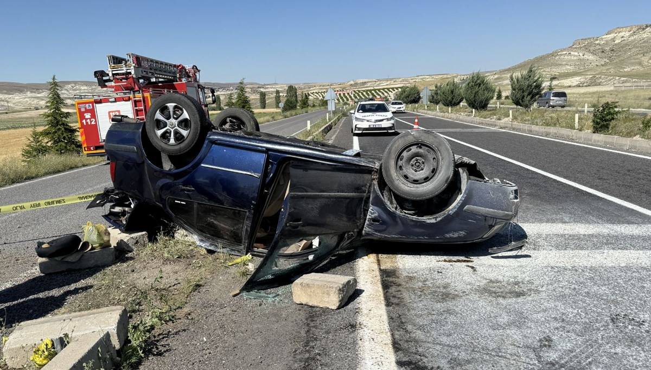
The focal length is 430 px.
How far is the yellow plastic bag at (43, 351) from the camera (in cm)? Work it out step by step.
Edge pixels: (31, 362), (53, 341)
True span ≈ 17.6 cm
Span in the image = √((53 - 31)² + (362 - 341)²) = 30 px
Distance from the camera = focal length · true span / span in the image = 430 · 17.6 / 30 = 252.3 cm
